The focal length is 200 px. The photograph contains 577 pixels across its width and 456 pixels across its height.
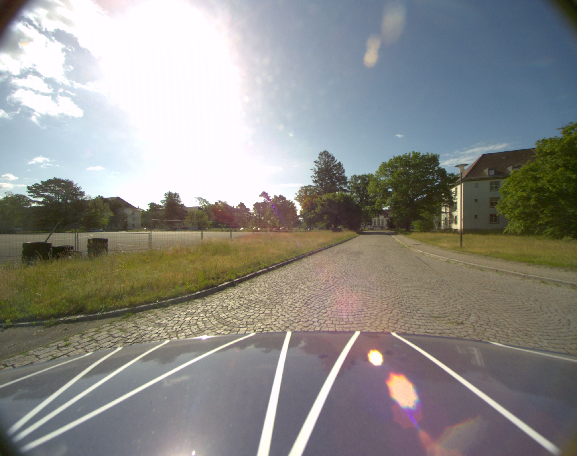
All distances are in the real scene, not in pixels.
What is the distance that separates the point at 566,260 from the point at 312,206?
168 ft

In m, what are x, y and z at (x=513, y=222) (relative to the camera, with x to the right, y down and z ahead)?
(19.48, -0.64, 17.61)

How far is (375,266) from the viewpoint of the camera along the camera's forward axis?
346 inches

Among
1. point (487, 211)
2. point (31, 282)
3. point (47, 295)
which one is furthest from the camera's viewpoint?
point (487, 211)

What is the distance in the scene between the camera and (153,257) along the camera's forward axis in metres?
9.67

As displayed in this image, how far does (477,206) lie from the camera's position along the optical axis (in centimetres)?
4460

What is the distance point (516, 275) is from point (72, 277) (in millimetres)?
14250

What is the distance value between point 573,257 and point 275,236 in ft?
52.5

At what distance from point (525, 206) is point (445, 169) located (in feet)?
94.1

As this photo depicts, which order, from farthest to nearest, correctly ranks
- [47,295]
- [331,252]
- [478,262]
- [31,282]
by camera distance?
1. [331,252]
2. [478,262]
3. [31,282]
4. [47,295]

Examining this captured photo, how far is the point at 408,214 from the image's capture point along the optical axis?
40597 mm

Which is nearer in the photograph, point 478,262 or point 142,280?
point 142,280

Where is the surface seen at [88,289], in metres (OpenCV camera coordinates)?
(-4.89, 1.44, 4.93)

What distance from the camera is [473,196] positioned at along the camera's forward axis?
44.9 meters

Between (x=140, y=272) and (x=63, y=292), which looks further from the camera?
(x=140, y=272)

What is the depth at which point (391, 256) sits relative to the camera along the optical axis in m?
12.1

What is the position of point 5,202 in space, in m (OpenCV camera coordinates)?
(-84.24, -8.37, 60.10)

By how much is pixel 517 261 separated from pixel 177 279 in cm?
1294

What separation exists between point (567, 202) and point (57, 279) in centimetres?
2922

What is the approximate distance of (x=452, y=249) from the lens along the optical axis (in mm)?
13120

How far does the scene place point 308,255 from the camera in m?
12.3

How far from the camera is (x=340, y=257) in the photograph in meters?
11.5
